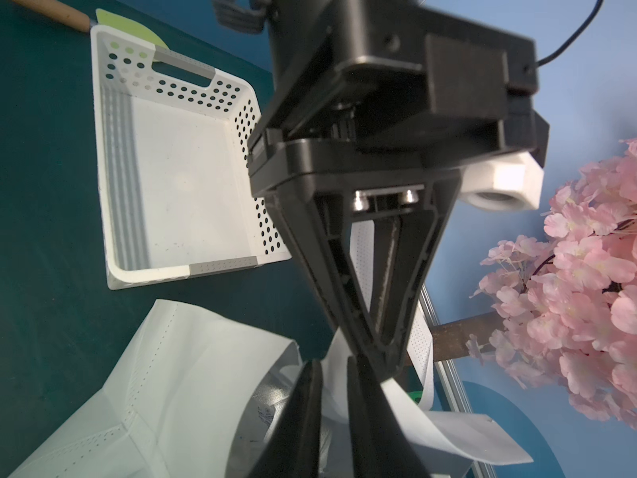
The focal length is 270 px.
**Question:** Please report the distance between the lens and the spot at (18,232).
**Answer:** I'd estimate 280 mm.

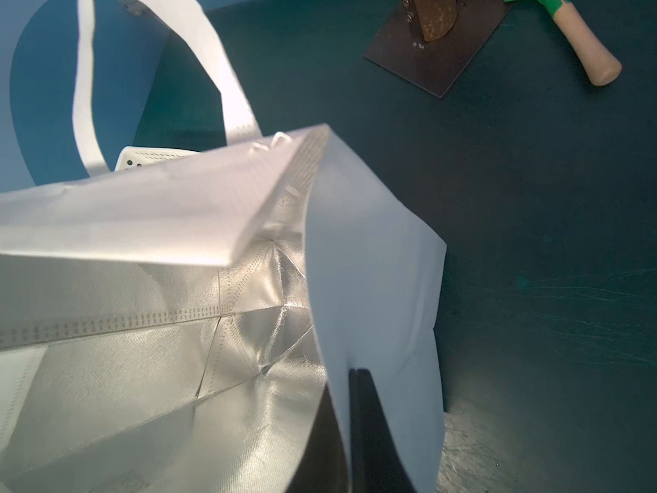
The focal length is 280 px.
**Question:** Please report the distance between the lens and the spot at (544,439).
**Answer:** I'd estimate 243 mm.

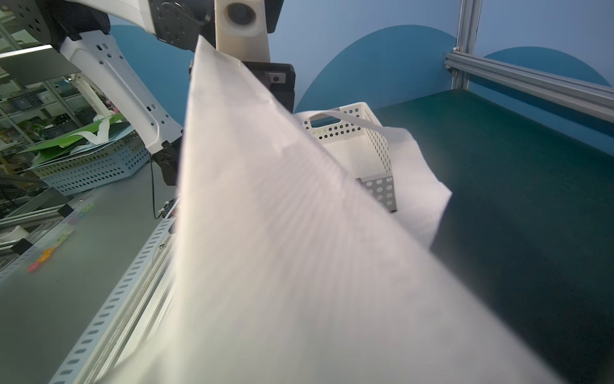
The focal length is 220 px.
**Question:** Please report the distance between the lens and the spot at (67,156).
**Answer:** I'd estimate 664 mm.

